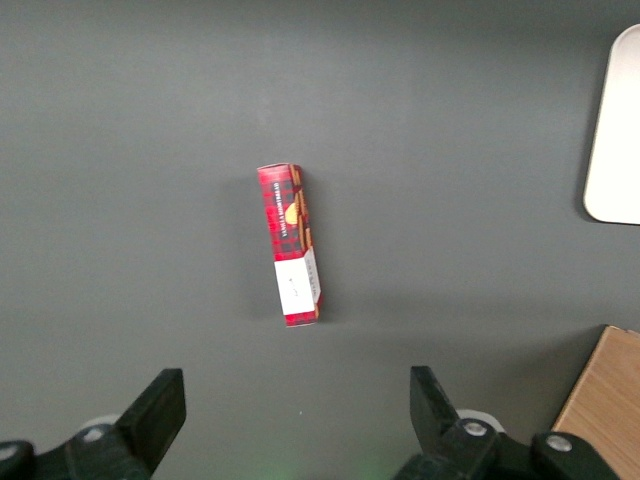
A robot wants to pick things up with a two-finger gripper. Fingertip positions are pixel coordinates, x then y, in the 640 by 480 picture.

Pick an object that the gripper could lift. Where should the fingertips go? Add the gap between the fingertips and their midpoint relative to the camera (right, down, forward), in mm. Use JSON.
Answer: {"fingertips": [[269, 247], [312, 240]], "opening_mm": 60, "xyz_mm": [-44, -1, 533]}

